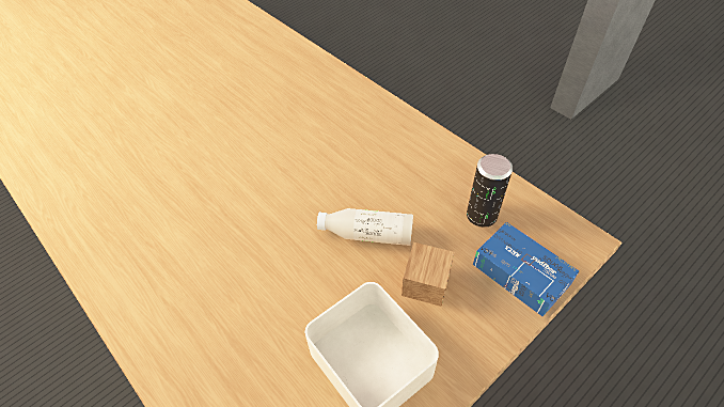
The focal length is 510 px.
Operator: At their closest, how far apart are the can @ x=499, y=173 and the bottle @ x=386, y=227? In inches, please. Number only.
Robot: 4
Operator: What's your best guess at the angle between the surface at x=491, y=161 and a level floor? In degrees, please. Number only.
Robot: 1
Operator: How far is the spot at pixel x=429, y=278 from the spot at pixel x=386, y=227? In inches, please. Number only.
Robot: 5
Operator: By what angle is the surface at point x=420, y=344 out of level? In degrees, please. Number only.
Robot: 89
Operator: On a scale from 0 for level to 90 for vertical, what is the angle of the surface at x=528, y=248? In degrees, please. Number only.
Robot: 0
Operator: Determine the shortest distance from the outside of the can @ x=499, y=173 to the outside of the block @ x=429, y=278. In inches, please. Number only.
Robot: 4
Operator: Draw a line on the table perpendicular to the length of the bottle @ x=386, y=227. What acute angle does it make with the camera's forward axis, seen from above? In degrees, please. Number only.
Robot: 8
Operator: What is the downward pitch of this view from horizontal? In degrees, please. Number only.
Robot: 52
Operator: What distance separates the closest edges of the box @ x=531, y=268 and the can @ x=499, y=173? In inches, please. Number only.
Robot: 1
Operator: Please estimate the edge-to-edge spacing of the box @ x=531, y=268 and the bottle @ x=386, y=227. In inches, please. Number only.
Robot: 4
